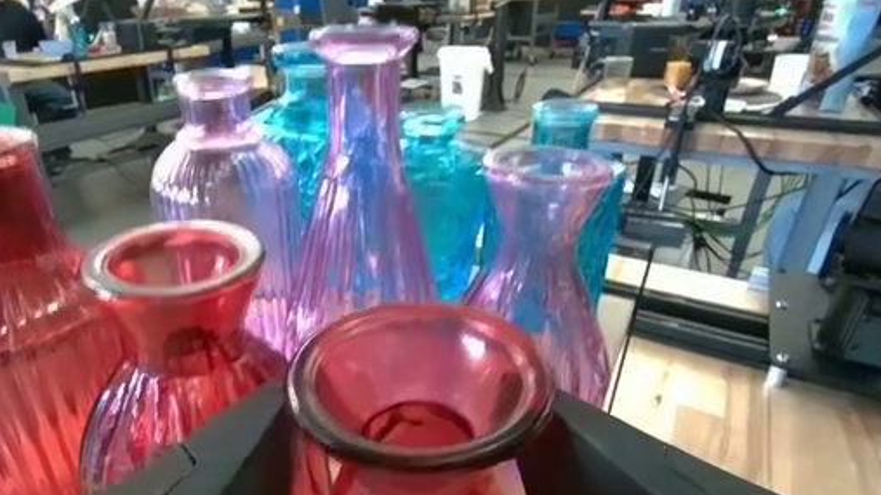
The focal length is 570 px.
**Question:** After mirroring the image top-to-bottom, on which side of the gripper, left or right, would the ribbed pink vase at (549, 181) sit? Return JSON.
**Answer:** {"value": "right"}

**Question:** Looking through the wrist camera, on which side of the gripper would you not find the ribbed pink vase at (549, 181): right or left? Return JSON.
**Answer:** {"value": "left"}

